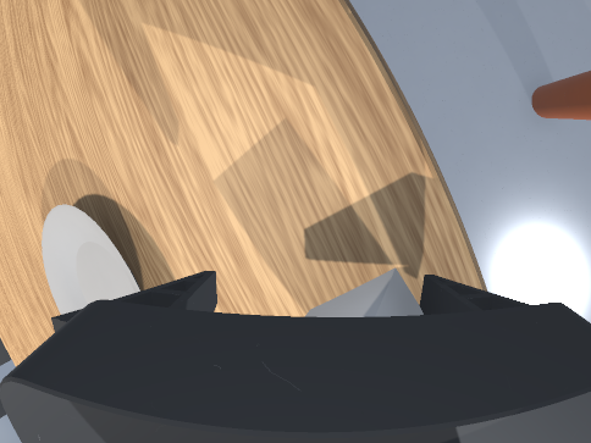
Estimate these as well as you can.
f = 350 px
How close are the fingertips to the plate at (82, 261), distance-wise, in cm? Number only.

23.0

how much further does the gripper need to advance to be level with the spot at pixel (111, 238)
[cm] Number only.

9.4

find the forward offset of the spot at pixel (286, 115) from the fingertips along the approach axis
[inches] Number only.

1.2

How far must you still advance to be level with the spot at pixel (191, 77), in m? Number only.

0.051

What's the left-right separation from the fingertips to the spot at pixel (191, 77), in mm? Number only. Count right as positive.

-69

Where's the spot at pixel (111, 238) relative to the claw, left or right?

left

